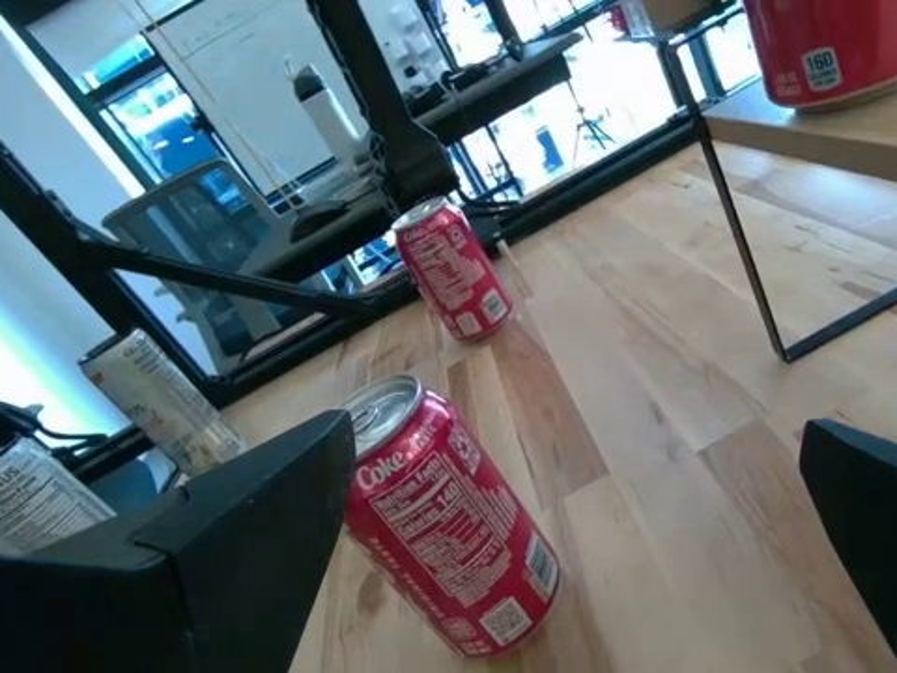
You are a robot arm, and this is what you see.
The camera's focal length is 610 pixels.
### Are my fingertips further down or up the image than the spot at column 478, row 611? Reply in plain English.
In the image, the fingertips appear further up.

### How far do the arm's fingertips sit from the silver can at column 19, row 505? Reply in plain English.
Straight-line range from the fingertips to the silver can at column 19, row 505: 40.6 cm.

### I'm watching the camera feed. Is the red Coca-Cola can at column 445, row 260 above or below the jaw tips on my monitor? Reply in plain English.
The red Coca-Cola can at column 445, row 260 appears above the jaw tips in the photo.

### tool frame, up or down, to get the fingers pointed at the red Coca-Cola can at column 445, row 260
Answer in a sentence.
In the gripper frame, pointing straight at the red Coca-Cola can at column 445, row 260 requires the gripper to move down.

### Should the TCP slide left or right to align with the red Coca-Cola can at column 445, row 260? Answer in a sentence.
In this image, the red Coca-Cola can at column 445, row 260 sits on the gripper's left.

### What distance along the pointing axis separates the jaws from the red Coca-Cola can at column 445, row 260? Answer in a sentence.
The remaining forward travel before the fingers are even with the red Coca-Cola can at column 445, row 260 is 41.4 cm.

